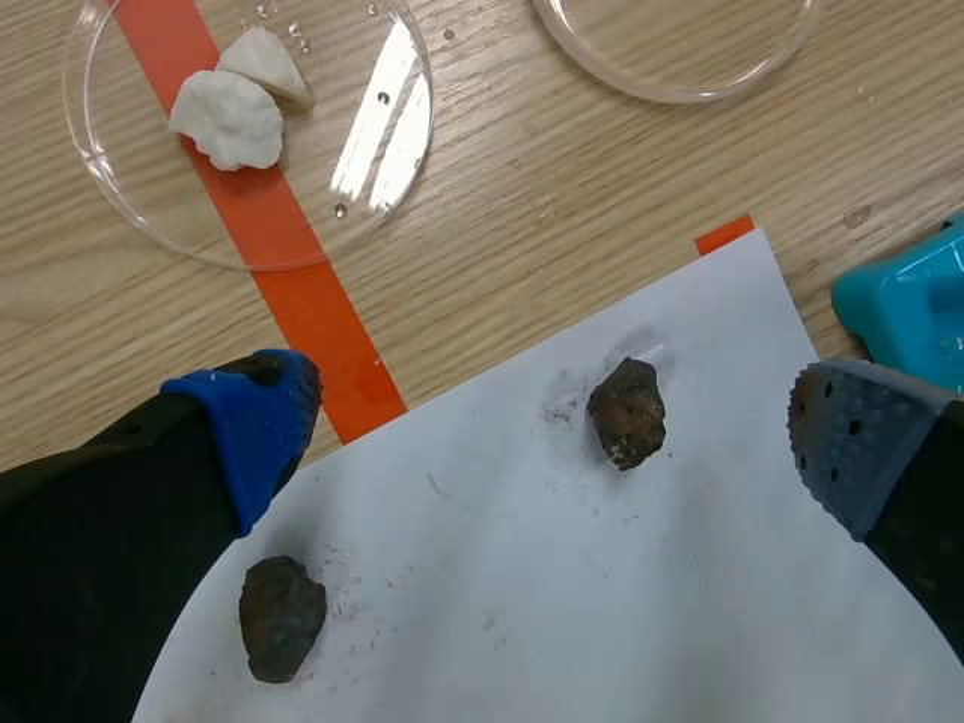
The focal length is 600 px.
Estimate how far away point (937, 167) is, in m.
0.184
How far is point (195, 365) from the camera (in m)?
0.156
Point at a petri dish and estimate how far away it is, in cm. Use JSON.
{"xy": [151, 196], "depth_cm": 15.6}
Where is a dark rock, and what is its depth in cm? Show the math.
Location: (625, 410)
Endpoints: (613, 371), (649, 457)
Size in the image = √((649 - 613)² + (457 - 371)²) = 93 px
True size ≈ 2.4 cm
Distance from the camera = focal length · true size / size in the image = 600 · 2.4 / 93 = 15.5 cm
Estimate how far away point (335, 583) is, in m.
0.159
